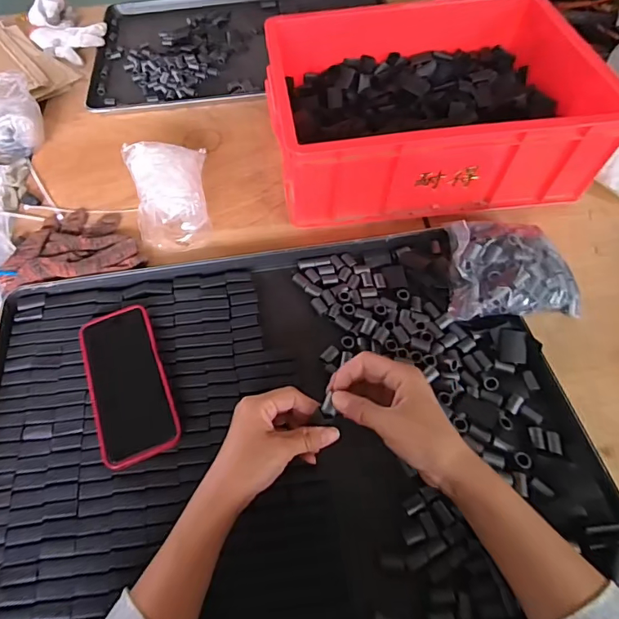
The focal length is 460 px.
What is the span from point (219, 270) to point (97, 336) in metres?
0.165

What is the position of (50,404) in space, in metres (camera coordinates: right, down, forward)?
(-0.282, 0.101, 0.471)

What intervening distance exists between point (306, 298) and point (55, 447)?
316 millimetres

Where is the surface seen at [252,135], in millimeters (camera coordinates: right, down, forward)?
(-96, -284, 704)

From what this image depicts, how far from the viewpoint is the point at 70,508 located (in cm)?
42.9

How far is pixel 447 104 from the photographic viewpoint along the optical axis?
632mm

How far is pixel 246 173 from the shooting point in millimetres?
669

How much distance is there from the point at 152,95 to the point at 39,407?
55.1 cm

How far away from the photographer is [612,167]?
607mm

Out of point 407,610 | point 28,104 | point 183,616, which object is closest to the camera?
point 183,616

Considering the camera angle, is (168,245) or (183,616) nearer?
(183,616)

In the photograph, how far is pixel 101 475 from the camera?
0.444m

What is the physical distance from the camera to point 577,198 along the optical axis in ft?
2.159

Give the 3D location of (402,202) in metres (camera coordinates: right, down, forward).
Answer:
(0.116, -0.144, 0.608)

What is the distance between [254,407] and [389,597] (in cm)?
18.6

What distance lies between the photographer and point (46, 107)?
716 millimetres

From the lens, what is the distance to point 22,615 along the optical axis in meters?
0.392

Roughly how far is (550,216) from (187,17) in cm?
78.0

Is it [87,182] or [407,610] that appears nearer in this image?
[407,610]

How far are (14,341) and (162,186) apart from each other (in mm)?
258

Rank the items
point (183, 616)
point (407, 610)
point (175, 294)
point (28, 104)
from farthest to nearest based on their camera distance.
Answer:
point (28, 104) > point (175, 294) > point (407, 610) > point (183, 616)

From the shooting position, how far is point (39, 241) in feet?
1.837

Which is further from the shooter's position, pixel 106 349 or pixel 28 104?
pixel 28 104
